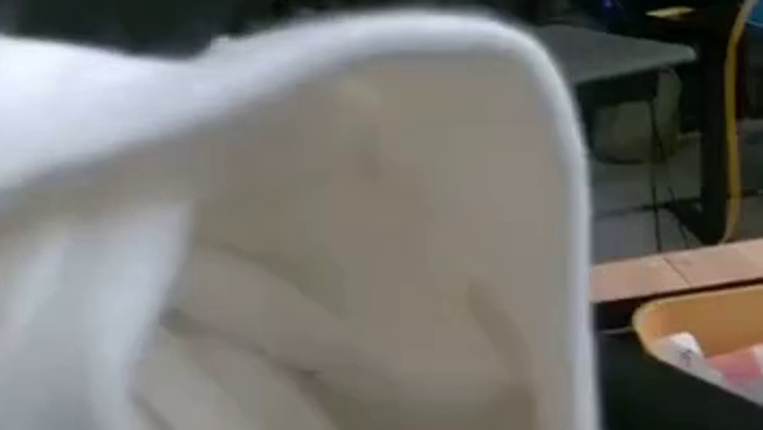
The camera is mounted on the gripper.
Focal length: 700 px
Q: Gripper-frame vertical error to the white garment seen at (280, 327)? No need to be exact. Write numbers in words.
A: up by two centimetres
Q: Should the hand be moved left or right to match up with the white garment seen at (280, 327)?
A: left
